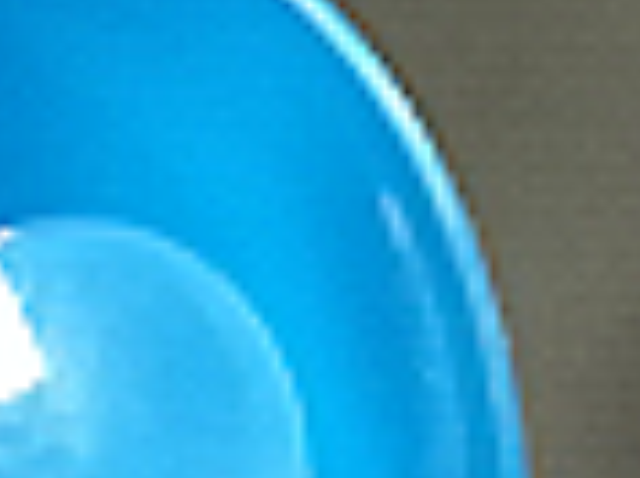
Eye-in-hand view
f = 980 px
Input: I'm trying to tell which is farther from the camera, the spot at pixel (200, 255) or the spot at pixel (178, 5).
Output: The spot at pixel (200, 255).
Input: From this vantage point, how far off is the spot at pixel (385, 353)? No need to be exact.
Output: 14 centimeters.
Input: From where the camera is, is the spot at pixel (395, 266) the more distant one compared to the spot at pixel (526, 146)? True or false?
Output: False.
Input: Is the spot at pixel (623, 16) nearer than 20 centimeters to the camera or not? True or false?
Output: False.
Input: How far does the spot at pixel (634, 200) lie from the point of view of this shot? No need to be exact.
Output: 38 centimeters.
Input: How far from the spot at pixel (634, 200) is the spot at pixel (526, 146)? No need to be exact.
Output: 5 centimeters.
